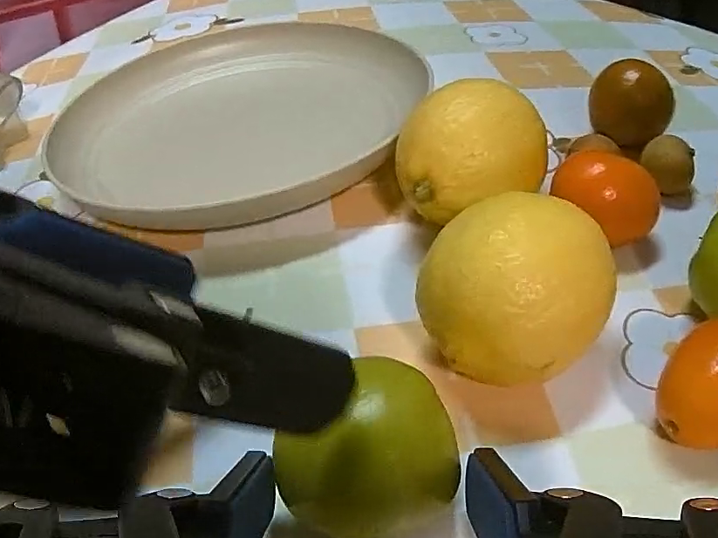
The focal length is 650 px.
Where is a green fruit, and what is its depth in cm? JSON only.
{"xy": [373, 474], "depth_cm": 12.7}
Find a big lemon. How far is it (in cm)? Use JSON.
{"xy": [514, 289], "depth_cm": 17.3}
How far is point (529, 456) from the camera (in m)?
0.184
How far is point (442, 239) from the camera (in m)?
0.194
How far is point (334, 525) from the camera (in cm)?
13.2
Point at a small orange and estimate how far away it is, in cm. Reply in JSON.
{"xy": [717, 384], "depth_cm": 16.3}
